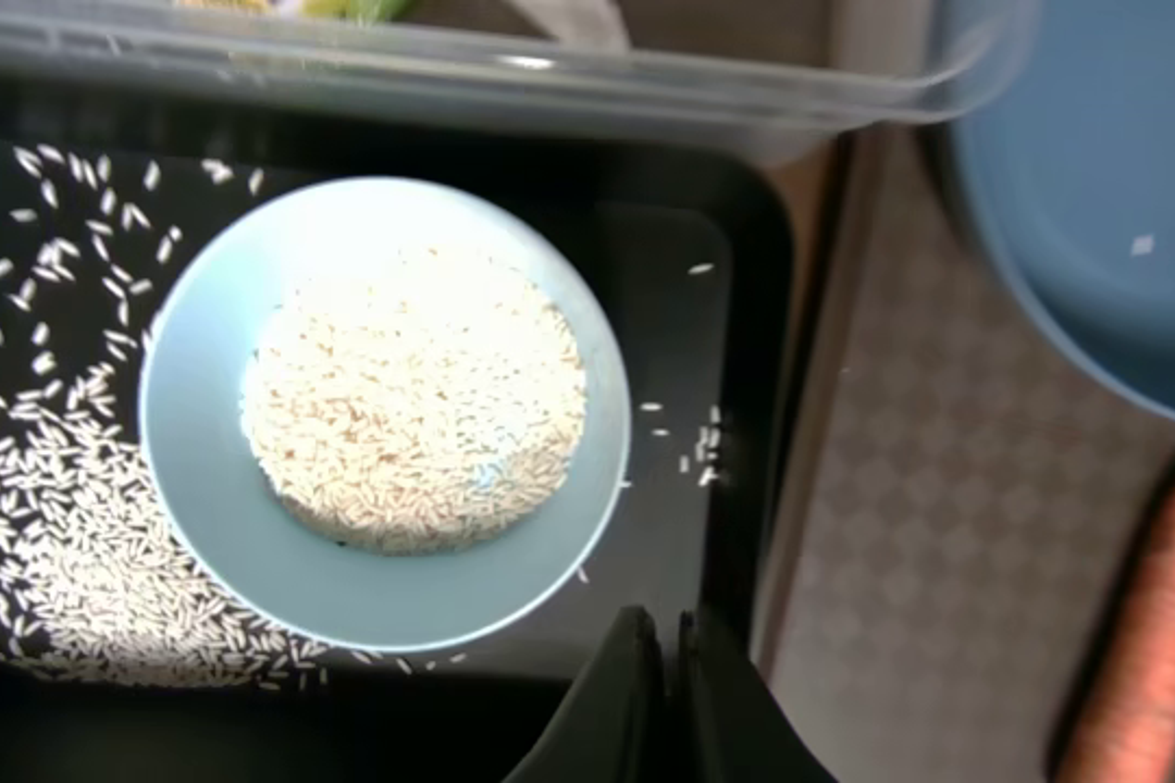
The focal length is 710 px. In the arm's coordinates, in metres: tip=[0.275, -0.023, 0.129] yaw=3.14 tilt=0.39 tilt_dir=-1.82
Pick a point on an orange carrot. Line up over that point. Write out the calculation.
Orange carrot: at (1130, 727)
Spot straight below the gripper: (630, 493)
Gap right in the image ≈ 0.171 m
Gap up in the image ≈ -0.090 m
Image right, in the arm's axes = (cos(yaw), sin(yaw)) = (cos(3.14), sin(3.14)) = (-1.000, 0.002)
Image up, in the arm's axes = (-sin(yaw), cos(yaw)) = (-0.002, -1.000)
Move = gap right * image right + gap up * image up = 0.171 * (-1.000, 0.002) + (-0.090) * (-0.002, -1.000) = (-0.171, 0.090) m
Target = tip + move = (0.275, -0.023) + (-0.171, 0.090) = (0.104, 0.067) m
Length of the move = sqrt((-0.171)^2 + 0.090^2) = 0.193 m
Lined up to begin with (within 0.02 m)? 0.193 >= 0.02, so no
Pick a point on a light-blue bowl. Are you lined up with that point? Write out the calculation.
Light-blue bowl: at (362, 599)
Spot straight below the gripper: (630, 493)
Gap right in the image ≈ -0.075 m
Gap up in the image ≈ -0.034 m
Image right, in the arm's axes = (cos(yaw), sin(yaw)) = (cos(3.14), sin(3.14)) = (-1.000, 0.002)
Image up, in the arm's axes = (-sin(yaw), cos(yaw)) = (-0.002, -1.000)
Move = gap right * image right + gap up * image up = -0.075 * (-1.000, 0.002) + (-0.034) * (-0.002, -1.000) = (0.075, 0.034) m
Target = tip + move = (0.275, -0.023) + (0.075, 0.034) = (0.350, 0.011) m
Length of the move = sqrt(0.075^2 + 0.034^2) = 0.082 m
Lined up (within 0.02 m)? 0.082 >= 0.02, so no
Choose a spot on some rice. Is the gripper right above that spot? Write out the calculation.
Rice: at (414, 388)
Spot straight below the gripper: (630, 493)
Gap right in the image ≈ -0.063 m
Gap up in the image ≈ 0.025 m
Image right, in the arm's axes = (cos(yaw), sin(yaw)) = (cos(3.14), sin(3.14)) = (-1.000, 0.002)
Image up, in the arm's axes = (-sin(yaw), cos(yaw)) = (-0.002, -1.000)
Move = gap right * image right + gap up * image up = -0.063 * (-1.000, 0.002) + 0.025 * (-0.002, -1.000) = (0.063, -0.025) m
Target = tip + move = (0.275, -0.023) + (0.063, -0.025) = (0.338, -0.048) m
Length of the move = sqrt(0.063^2 + (-0.025)^2) = 0.068 m
Lined up (within 0.02 m)? 0.068 >= 0.02, so no
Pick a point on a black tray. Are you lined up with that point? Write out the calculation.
Black tray: at (647, 209)
Spot straight below the gripper: (630, 493)
Gap right in the image ≈ 0.007 m
Gap up in the image ≈ 0.081 m
Image right, in the arm's axes = (cos(yaw), sin(yaw)) = (cos(3.14), sin(3.14)) = (-1.000, 0.002)
Image up, in the arm's axes = (-sin(yaw), cos(yaw)) = (-0.002, -1.000)
Move = gap right * image right + gap up * image up = 0.007 * (-1.000, 0.002) + 0.081 * (-0.002, -1.000) = (-0.007, -0.081) m
Target = tip + move = (0.275, -0.023) + (-0.007, -0.081) = (0.268, -0.104) m
Length of the move = sqrt((-0.007)^2 + (-0.081)^2) = 0.081 m
Lined up (within 0.02 m)? 0.081 >= 0.02, so no
